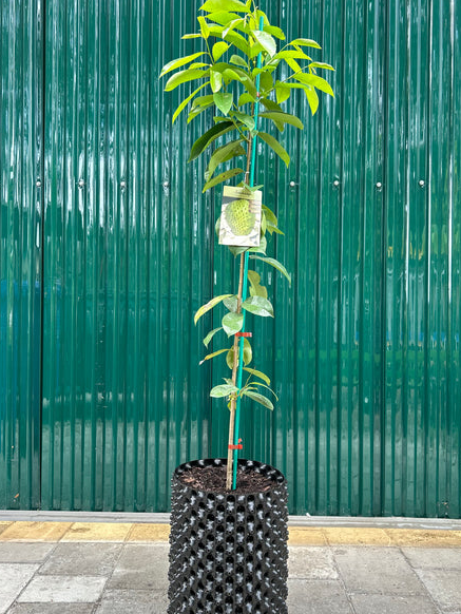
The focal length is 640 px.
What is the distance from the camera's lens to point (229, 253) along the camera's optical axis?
143 inches

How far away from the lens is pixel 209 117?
3612 millimetres

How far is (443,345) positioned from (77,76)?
2.57 m

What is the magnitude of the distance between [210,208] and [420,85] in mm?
1372

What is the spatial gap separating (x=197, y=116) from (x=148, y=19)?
625mm

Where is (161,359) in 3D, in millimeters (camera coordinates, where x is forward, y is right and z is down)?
(3635, -390, 297)

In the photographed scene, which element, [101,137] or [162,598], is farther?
[101,137]

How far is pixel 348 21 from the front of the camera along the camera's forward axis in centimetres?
363

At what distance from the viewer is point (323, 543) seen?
3.26 m

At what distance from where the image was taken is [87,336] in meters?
3.64

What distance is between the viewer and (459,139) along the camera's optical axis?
364 cm

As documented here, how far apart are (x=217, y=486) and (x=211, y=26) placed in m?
1.67

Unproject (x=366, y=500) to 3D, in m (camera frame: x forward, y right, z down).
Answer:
(3.61, 0.77, 1.10)

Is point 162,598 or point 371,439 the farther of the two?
point 371,439

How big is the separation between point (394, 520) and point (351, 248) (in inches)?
60.7

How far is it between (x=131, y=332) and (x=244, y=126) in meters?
1.58

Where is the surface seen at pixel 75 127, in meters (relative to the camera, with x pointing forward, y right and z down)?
(3.66, -0.88, -1.02)

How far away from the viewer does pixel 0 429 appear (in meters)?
3.67

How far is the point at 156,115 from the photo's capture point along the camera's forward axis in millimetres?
3650

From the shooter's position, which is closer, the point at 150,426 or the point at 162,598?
the point at 162,598

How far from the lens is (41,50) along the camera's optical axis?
3653 mm
